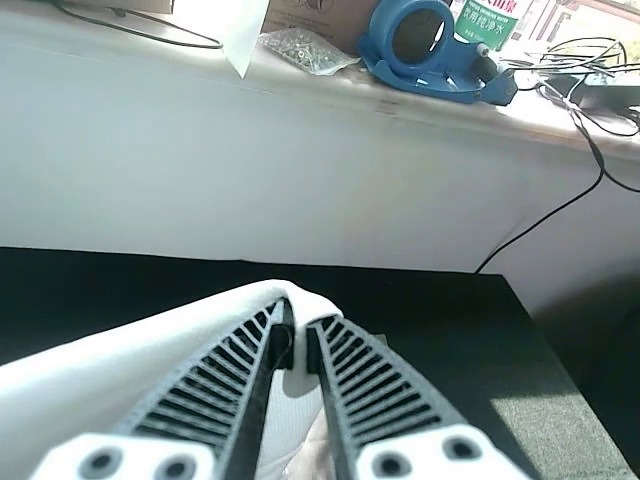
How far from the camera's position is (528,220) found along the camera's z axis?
63.3 centimetres

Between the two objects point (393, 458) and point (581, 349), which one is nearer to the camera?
point (393, 458)

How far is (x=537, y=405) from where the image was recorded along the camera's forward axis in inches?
20.89

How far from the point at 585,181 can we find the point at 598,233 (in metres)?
0.12

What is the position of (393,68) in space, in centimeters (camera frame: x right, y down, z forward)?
(7.7, -16.5, 45.4)

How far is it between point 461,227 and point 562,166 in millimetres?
143

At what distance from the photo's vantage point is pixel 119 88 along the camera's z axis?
41.7 cm

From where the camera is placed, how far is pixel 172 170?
19.06 inches

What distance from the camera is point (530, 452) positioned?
0.48 m

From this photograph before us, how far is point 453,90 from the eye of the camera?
1.563ft

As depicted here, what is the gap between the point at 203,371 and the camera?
101mm

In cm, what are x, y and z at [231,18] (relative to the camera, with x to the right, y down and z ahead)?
(-7.6, -19.2, 40.7)

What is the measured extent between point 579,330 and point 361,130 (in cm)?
65.7

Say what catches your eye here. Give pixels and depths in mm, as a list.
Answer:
- blue plastic holder (429,45): 487 mm

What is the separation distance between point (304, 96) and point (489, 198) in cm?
29.1

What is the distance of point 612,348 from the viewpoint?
0.78 meters

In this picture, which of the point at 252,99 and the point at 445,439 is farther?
the point at 252,99

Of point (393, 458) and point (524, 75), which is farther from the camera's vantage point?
point (524, 75)
